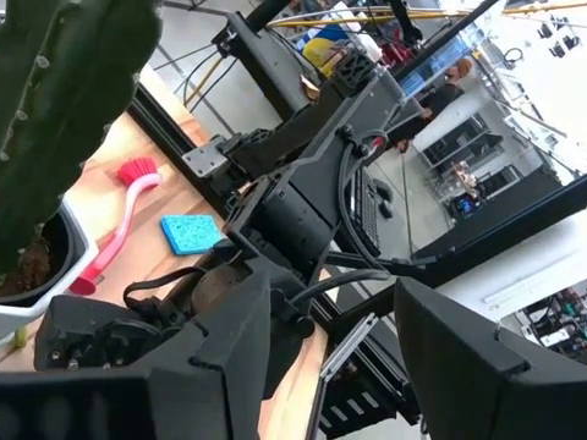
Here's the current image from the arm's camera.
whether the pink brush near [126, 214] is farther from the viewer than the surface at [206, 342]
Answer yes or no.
Yes.
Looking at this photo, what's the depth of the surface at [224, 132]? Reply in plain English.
I'd estimate 271.0 centimetres.
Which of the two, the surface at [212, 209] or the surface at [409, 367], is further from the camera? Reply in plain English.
The more distant is the surface at [212, 209].
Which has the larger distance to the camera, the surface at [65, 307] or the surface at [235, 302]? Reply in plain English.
The surface at [65, 307] is further away.
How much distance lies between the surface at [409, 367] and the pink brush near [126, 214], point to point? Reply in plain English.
Close to 51.3 centimetres.
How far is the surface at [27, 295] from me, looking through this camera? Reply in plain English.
Roughly 26.7 centimetres from the viewpoint.
